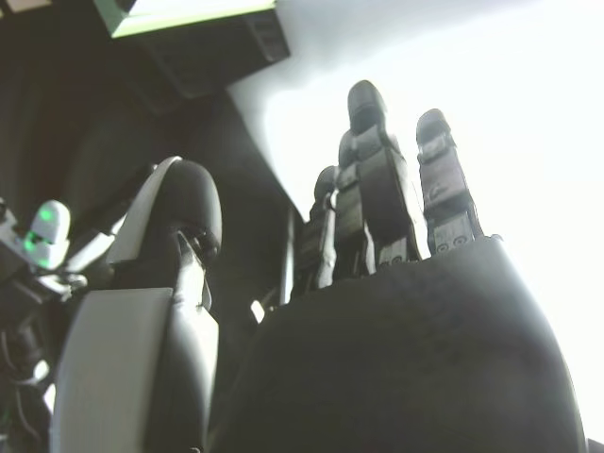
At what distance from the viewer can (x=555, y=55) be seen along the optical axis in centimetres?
31.2

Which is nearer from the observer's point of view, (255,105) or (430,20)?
(430,20)

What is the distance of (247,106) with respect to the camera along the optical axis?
26.10 inches

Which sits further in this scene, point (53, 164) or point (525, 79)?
point (53, 164)

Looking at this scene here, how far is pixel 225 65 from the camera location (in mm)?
527

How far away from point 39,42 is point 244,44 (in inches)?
21.07

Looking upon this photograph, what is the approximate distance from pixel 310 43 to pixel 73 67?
0.59m

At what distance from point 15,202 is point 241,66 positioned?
599 mm

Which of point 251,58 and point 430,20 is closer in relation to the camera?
point 430,20

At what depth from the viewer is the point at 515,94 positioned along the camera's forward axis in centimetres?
35.8

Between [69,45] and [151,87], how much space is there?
0.36 metres

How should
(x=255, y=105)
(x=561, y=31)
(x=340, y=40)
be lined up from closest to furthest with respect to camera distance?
(x=561, y=31) → (x=340, y=40) → (x=255, y=105)

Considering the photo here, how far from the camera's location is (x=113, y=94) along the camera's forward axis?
2.347ft

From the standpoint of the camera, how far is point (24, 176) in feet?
2.21

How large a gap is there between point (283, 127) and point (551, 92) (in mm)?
458

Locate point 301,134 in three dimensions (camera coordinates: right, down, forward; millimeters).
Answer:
(-43, -214, 625)

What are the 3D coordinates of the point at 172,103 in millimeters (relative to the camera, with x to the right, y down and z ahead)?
(-264, -241, 544)

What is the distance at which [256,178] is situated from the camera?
2.657 ft

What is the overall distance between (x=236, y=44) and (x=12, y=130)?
559mm

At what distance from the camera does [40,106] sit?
0.67 m

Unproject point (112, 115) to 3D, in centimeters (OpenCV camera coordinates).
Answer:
(-49.1, -29.2, 72.0)

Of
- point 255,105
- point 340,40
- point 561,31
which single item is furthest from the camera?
point 255,105

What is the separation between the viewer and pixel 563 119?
1.127ft
